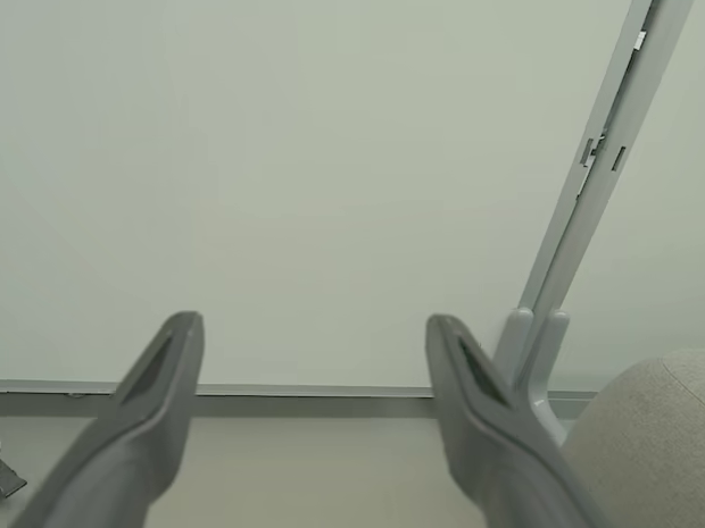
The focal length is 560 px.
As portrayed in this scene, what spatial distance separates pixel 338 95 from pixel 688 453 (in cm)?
51.6

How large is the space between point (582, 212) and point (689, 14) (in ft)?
0.90

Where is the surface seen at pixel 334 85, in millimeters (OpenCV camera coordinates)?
(-21, -207, 663)

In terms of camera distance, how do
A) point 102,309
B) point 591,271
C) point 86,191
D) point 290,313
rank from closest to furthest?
point 86,191, point 102,309, point 290,313, point 591,271

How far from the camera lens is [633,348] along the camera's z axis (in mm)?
984

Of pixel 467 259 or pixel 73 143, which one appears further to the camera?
pixel 467 259

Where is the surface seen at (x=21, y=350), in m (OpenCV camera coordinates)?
(-0.434, 0.113, 0.685)

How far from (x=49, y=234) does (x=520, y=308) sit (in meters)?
0.67

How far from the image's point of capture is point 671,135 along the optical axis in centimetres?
82.0

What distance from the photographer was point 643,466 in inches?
22.11

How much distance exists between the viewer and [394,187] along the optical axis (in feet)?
2.42

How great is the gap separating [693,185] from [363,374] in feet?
1.83

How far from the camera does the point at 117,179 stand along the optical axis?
0.63 metres

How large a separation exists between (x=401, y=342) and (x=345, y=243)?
195mm

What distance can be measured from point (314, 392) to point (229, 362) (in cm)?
14.6

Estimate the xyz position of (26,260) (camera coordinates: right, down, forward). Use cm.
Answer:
(-39.4, -0.5, 64.0)

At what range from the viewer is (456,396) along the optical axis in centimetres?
8.8

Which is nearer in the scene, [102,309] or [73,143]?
[73,143]

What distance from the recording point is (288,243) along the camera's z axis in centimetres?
72.9

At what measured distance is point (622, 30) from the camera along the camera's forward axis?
0.74m

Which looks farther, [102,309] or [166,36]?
[102,309]

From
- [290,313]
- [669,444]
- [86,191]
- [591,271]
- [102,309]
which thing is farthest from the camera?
[591,271]

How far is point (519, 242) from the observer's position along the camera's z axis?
0.83 meters
